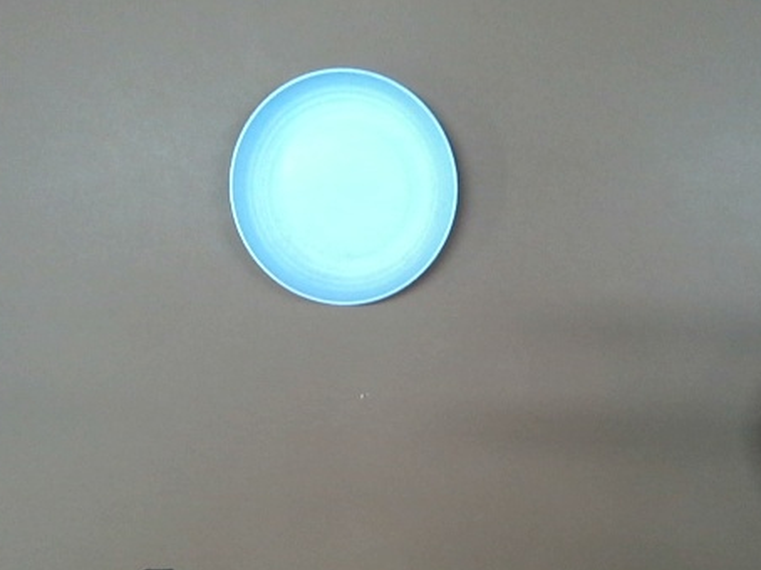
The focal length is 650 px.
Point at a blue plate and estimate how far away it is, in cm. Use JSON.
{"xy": [344, 186], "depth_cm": 57.9}
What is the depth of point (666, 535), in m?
0.64
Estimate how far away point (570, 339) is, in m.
0.61
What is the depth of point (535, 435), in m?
0.62
